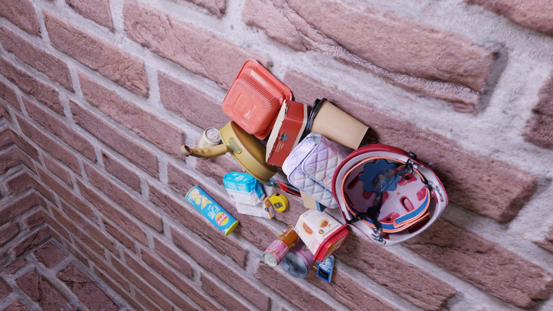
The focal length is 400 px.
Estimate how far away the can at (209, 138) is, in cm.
128.2
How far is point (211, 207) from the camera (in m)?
1.43
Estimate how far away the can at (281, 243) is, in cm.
123.4
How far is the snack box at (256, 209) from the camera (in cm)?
133.1
